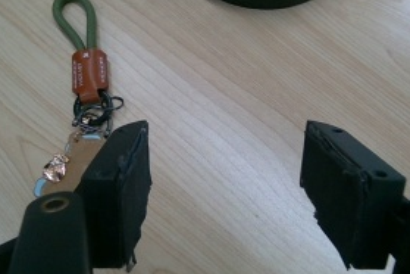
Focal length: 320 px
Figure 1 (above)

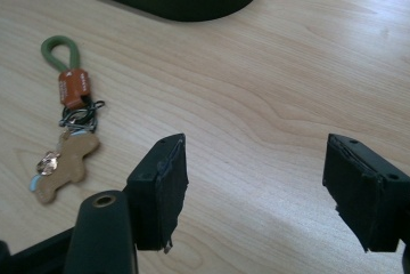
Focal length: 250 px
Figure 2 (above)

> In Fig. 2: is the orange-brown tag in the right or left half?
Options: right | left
left
